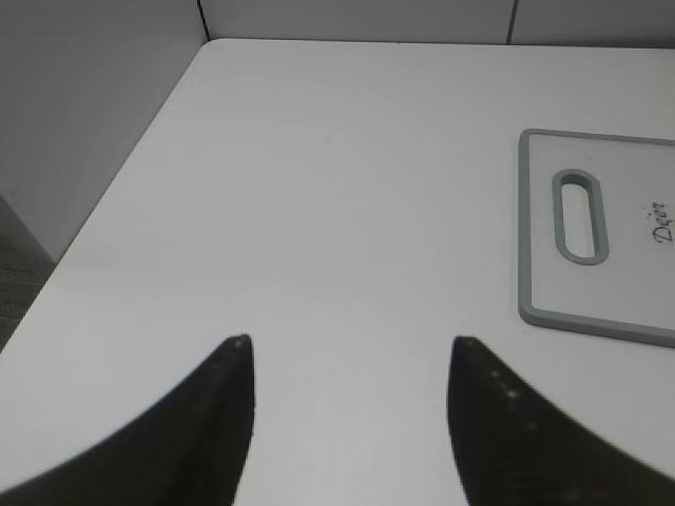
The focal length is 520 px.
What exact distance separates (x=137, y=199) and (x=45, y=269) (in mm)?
103

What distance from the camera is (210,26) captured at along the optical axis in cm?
70.5

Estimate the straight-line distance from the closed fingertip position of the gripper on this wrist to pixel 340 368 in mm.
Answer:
269

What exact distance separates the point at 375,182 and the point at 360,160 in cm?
3.7

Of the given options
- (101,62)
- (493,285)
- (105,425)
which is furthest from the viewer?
(101,62)

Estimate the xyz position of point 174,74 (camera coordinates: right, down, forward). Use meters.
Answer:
(-0.205, -0.200, 0.643)

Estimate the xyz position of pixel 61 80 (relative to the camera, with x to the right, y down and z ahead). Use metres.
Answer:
(-0.245, -0.137, 0.458)

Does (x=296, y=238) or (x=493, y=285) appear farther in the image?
(x=296, y=238)

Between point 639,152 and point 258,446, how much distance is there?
1.432ft

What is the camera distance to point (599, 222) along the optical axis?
44.6 centimetres

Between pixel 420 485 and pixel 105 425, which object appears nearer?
pixel 420 485

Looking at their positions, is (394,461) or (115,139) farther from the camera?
(115,139)

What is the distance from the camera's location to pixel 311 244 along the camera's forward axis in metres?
0.462

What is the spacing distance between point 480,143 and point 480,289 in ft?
0.603

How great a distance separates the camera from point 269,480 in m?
0.333

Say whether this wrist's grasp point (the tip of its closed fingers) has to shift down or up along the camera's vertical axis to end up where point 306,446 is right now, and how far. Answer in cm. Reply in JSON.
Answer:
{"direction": "down", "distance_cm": 10.7}

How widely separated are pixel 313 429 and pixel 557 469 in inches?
11.99

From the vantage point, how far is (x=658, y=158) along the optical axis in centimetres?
49.5

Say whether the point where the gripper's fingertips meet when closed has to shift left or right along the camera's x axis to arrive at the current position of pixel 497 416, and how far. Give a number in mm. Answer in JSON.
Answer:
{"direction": "right", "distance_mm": 24}

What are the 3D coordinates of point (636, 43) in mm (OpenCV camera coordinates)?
(357, -232, 629)

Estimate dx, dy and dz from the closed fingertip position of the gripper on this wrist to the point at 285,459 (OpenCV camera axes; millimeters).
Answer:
(-38, 113, 220)

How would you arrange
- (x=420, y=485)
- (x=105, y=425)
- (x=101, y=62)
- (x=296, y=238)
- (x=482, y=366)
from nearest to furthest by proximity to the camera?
(x=482, y=366)
(x=420, y=485)
(x=105, y=425)
(x=296, y=238)
(x=101, y=62)

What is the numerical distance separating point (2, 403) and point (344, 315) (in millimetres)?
259

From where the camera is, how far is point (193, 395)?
0.294ft

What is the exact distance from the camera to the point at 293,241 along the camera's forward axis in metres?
0.465

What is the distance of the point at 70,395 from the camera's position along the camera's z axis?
382 millimetres

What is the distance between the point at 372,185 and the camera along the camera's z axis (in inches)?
19.93
